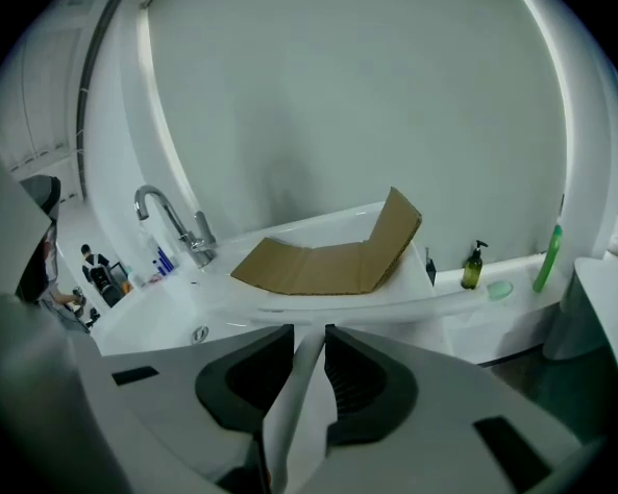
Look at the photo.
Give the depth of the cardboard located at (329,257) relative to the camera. 0.264 metres from the camera.
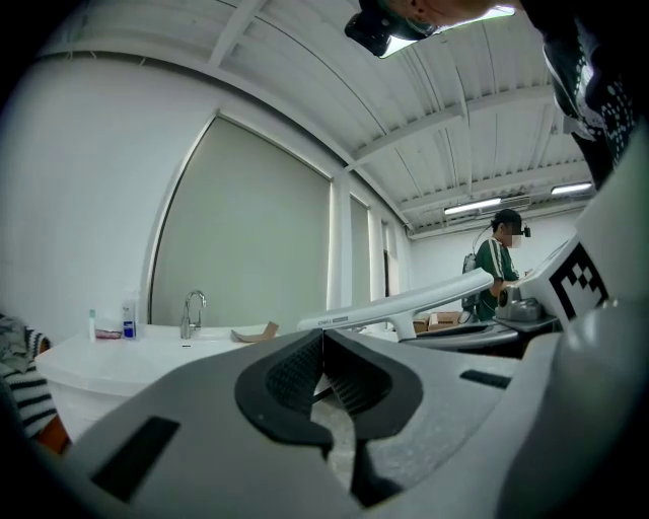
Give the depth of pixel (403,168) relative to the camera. 2.050 metres from the camera.
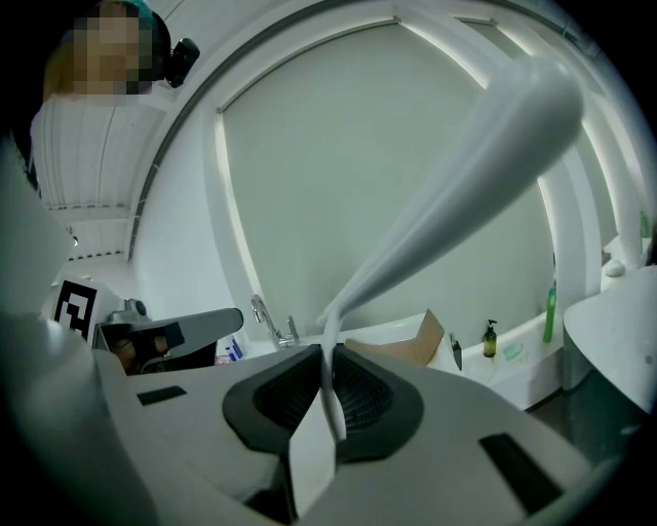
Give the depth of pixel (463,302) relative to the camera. 0.513 metres from the camera.
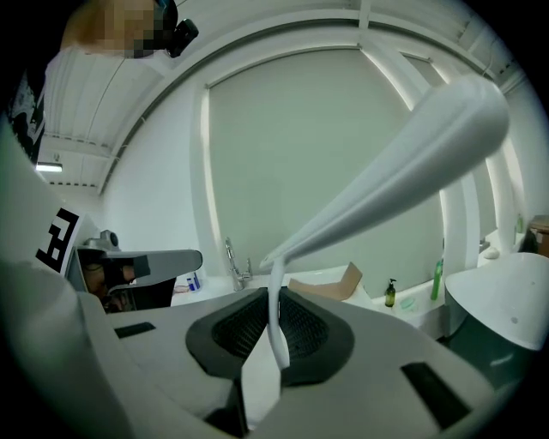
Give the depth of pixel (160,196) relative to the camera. 0.794 metres from the camera.
